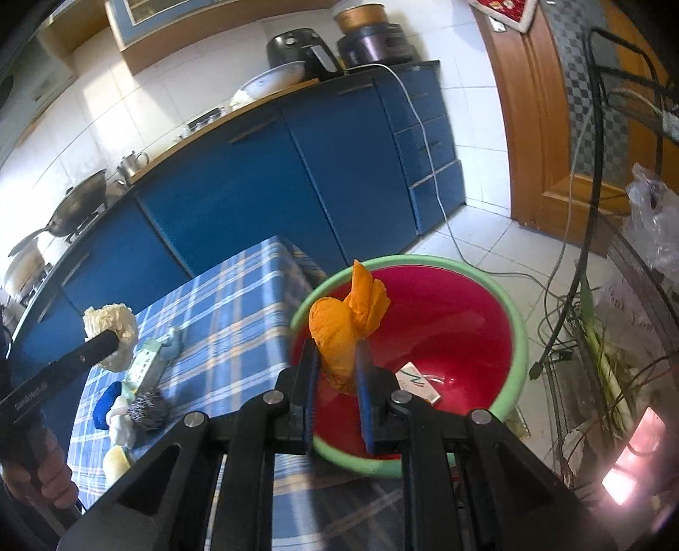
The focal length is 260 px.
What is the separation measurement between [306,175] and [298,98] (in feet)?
0.816

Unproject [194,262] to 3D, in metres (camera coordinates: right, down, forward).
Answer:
(-0.407, -0.053, 0.666)

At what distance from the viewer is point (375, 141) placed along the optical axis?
0.826 m

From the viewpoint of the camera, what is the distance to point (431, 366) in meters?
0.410

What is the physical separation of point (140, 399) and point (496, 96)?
1.319 metres

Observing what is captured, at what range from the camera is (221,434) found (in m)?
0.061

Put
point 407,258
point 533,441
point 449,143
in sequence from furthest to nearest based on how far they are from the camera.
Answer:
1. point 449,143
2. point 533,441
3. point 407,258

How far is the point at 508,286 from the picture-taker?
2.630 feet

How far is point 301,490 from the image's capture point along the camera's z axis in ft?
0.437

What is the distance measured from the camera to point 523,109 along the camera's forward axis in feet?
1.982

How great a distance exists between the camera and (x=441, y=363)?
15.66 inches

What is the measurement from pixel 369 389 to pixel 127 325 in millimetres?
206

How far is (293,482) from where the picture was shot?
0.139 m

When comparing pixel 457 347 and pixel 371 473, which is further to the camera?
pixel 457 347

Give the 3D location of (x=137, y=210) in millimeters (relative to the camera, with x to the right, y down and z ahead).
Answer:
(-523, -184, 519)

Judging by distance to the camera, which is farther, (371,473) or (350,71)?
(350,71)

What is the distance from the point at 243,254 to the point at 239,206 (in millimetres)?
311

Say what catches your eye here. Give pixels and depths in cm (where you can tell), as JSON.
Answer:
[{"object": "orange wrapper", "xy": [346, 322], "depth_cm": 11.8}, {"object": "paper ball", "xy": [113, 324]}, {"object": "carton", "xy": [147, 365], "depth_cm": 26.3}, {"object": "tablecloth", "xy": [238, 310], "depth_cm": 31.5}, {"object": "red basin", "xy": [450, 322], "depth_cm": 32.5}, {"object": "small white packet", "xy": [418, 382], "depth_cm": 40.1}]
